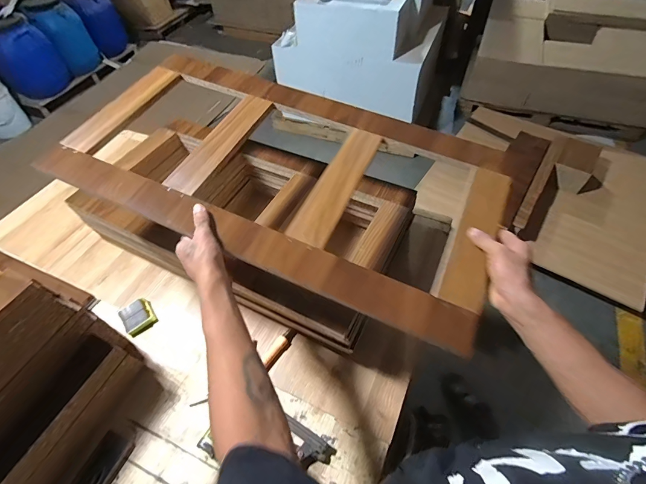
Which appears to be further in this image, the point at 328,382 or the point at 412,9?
the point at 412,9

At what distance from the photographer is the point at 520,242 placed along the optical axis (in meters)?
0.485

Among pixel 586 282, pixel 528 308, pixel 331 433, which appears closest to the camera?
pixel 528 308

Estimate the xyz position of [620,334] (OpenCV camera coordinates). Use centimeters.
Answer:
(142.1, 44.3, 160.9)

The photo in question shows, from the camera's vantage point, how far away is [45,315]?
0.533 meters

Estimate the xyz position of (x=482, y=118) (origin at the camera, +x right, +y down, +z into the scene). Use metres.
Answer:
(1.167, -0.905, 2.469)

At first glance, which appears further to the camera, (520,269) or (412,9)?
(412,9)

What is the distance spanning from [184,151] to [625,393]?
109.2cm

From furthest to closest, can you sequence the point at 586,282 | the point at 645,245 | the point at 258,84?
the point at 645,245 → the point at 586,282 → the point at 258,84

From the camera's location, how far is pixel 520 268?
440mm

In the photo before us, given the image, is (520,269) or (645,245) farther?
(645,245)

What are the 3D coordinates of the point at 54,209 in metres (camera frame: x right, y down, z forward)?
(-0.838, -0.101, 1.051)

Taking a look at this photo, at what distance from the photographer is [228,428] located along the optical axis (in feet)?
1.124

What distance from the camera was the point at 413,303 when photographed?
1.469 ft

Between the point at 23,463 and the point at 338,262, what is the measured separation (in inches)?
22.71

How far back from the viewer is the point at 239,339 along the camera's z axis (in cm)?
40.6

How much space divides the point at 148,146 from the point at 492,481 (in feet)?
3.509

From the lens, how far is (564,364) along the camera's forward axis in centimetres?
40.7

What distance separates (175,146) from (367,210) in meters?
0.609

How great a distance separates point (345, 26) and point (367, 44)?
6.51 inches

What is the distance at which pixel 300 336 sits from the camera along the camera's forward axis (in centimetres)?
73.1

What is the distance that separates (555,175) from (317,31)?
65.31 inches

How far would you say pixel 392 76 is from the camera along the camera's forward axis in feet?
7.004
